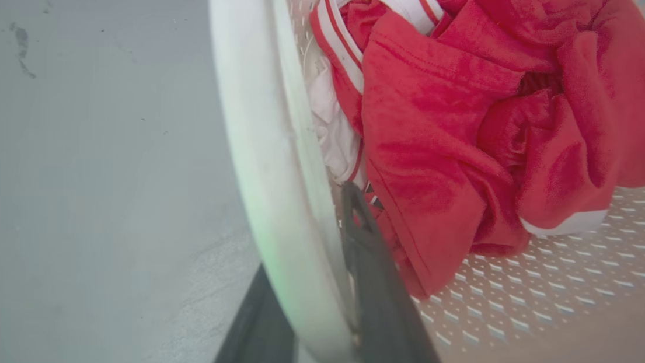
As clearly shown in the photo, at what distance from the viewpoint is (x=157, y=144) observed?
0.221 m

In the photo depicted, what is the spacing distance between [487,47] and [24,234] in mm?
363

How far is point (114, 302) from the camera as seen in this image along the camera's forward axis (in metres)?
0.221

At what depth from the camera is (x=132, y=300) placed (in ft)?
0.727

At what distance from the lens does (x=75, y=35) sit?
0.211m

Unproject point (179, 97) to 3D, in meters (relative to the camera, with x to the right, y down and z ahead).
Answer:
(-0.108, -0.064, 0.219)

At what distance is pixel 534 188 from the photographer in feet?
0.559

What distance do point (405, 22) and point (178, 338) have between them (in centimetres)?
27.6

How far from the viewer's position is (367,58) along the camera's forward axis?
0.168 metres

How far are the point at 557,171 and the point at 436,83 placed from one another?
3.74 inches

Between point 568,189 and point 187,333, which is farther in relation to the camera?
point 187,333

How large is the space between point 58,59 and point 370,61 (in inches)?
9.15

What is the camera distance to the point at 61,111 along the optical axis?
0.215m

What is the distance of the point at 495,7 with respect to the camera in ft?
0.545

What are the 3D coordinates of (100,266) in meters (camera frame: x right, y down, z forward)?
(-0.168, 0.064, 0.221)

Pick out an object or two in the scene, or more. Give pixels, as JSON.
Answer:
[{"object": "handle", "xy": [255, 118]}]
